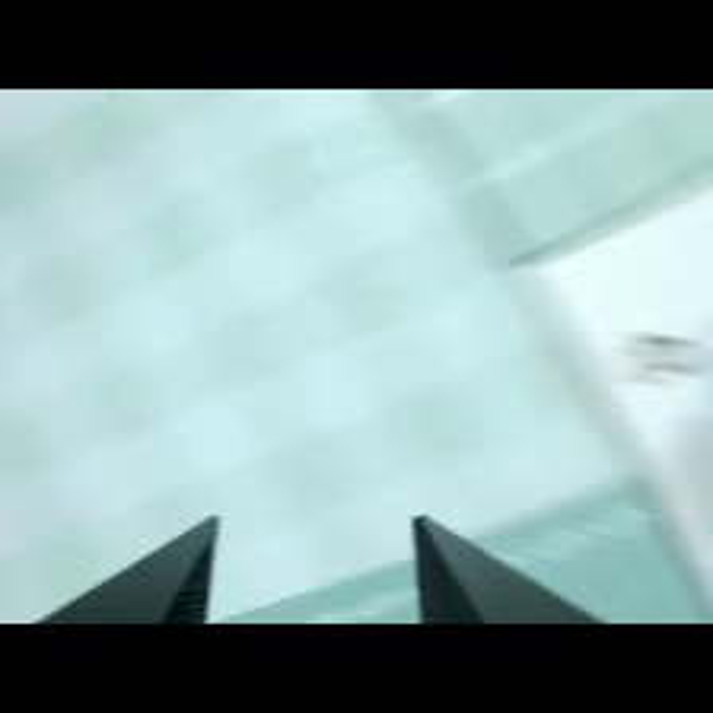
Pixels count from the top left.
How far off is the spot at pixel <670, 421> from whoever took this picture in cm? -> 40.0 cm
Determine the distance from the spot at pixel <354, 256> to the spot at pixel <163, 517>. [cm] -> 19.2 cm
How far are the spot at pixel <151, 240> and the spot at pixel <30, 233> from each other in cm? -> 7.9 cm
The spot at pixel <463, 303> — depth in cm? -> 41.6 cm
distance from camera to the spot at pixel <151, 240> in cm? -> 44.4 cm
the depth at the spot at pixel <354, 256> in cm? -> 42.6 cm
